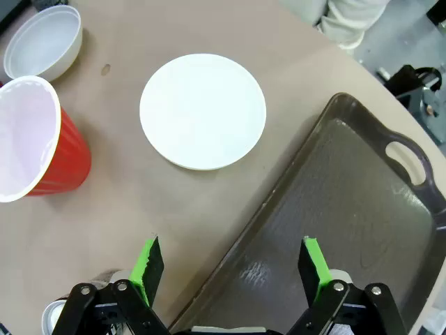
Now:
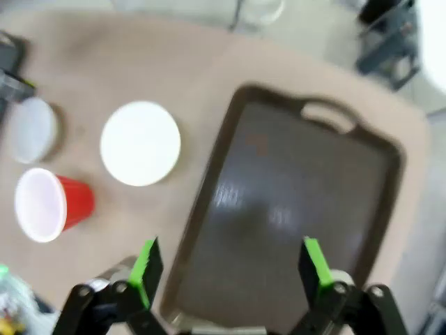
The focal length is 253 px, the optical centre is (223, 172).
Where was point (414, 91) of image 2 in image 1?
hidden
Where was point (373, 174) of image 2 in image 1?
[425, 236]
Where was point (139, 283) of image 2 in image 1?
on the gripper
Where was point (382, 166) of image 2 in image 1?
[433, 230]
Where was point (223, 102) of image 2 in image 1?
[307, 106]
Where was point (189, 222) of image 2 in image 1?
[238, 244]
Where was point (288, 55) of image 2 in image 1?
[376, 86]
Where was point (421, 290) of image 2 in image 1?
out of view
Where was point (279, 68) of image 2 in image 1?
[367, 95]
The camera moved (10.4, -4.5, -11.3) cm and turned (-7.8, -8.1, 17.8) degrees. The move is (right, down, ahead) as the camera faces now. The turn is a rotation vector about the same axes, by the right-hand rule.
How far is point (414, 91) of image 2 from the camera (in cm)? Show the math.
Match in image 1: hidden, so can't triangulate
Depth: about 121.9 cm
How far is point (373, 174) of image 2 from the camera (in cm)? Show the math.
Match in image 1: (425, 236)
Lens distortion: too large to triangulate
Depth: about 34.8 cm
